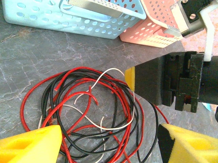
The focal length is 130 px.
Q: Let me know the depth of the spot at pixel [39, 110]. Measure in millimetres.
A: Roughly 161 mm.
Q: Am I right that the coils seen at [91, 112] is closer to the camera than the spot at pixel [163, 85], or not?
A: No.
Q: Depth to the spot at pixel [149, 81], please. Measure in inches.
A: Maybe 6.3 in.
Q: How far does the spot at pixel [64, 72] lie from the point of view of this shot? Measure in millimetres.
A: Its depth is about 186 mm.
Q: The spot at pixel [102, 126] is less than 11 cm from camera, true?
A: No.
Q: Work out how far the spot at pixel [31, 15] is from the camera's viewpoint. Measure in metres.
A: Somewhere near 0.169 m.
